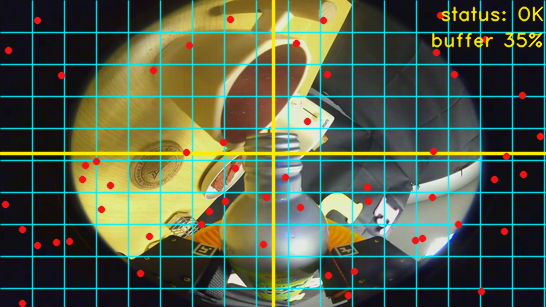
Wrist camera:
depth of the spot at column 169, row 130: 14 centimeters.
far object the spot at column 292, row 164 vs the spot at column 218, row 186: The spot at column 218, row 186.
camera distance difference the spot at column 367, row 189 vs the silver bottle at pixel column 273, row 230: 69 centimeters.
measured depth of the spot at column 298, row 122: 35 centimeters.
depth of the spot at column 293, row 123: 35 centimeters.
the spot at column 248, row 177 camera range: 8 centimeters.
